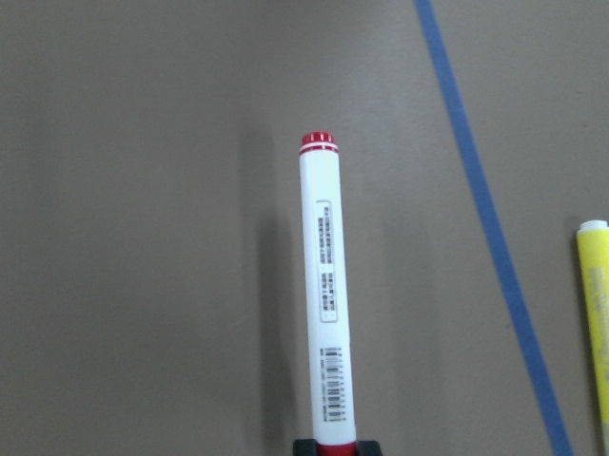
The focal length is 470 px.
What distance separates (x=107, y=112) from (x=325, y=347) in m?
0.158

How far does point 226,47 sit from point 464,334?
0.595 ft

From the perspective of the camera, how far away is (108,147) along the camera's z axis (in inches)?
8.34

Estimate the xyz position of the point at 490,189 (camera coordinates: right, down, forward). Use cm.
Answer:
(7.3, -1.9, 23.2)

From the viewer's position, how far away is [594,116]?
0.815 feet

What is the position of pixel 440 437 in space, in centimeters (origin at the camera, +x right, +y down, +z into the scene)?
(4.1, 9.0, 20.0)

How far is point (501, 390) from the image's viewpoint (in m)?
0.208

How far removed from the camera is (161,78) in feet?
0.734

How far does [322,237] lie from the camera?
0.150 metres

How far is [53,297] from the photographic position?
19.4 centimetres

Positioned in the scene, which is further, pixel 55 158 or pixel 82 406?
pixel 55 158

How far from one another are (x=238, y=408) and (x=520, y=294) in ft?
0.450

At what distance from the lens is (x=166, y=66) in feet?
0.740

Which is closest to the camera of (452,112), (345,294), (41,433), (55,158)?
(345,294)

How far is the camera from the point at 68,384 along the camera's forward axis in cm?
18.6

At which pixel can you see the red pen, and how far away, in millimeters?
(324, 313), 143 millimeters

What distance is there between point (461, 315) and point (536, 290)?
0.040m

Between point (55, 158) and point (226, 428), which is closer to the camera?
point (226, 428)
